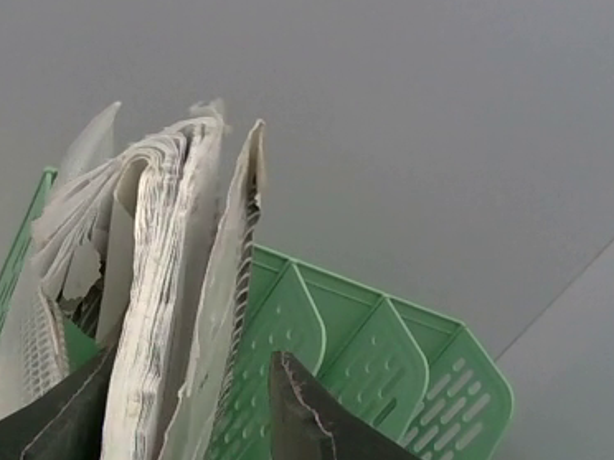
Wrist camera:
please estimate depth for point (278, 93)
approximately 48.2cm

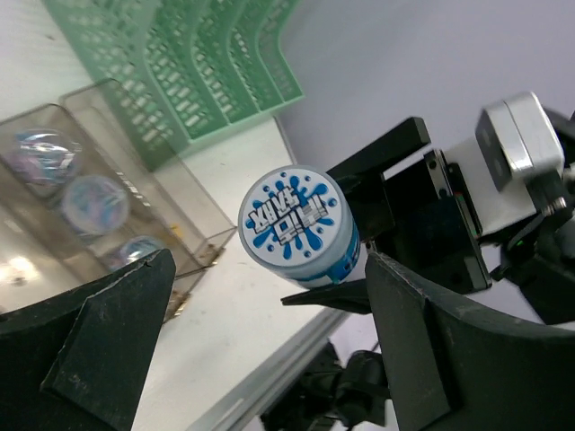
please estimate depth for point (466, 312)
approximately 8.1cm

